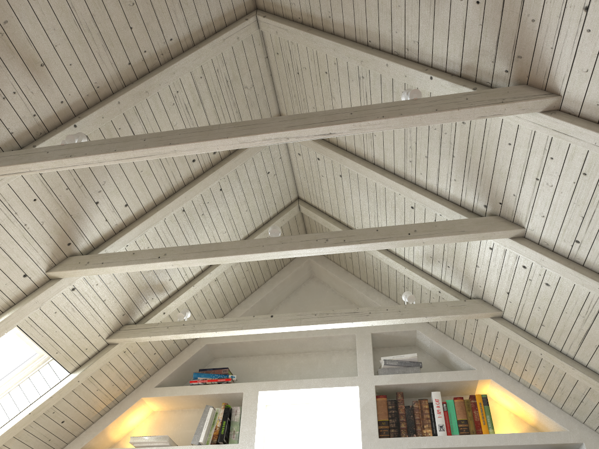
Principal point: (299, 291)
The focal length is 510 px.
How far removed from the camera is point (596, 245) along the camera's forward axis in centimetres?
188

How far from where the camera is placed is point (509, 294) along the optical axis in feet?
7.96

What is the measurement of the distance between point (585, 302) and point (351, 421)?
158 cm

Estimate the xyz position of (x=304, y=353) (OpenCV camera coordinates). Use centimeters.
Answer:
(3, 42, 344)

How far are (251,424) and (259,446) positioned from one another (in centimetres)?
14

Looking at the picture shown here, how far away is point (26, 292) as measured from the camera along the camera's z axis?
2.36 metres

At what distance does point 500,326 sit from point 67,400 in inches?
93.6

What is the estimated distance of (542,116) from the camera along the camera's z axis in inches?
64.8

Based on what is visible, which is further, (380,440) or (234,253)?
(380,440)

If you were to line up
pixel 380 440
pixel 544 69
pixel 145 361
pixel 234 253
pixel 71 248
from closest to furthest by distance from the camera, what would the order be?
pixel 544 69, pixel 234 253, pixel 71 248, pixel 380 440, pixel 145 361

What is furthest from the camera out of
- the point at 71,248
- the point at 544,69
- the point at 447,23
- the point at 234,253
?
the point at 71,248

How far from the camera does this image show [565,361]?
2399 mm

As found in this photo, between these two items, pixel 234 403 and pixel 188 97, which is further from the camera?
pixel 234 403

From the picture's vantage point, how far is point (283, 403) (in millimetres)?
3232

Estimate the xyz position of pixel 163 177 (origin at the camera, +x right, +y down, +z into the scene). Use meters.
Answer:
(-0.67, -0.56, 2.54)

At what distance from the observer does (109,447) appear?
326 cm

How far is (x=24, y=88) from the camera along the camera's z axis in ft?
6.25

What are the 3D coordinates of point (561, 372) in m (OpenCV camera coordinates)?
(1.29, 0.40, 2.53)

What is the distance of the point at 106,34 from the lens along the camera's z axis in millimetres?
1999

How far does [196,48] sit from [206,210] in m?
0.86

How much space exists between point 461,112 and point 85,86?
145cm

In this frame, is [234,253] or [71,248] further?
[71,248]

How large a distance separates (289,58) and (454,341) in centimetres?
183
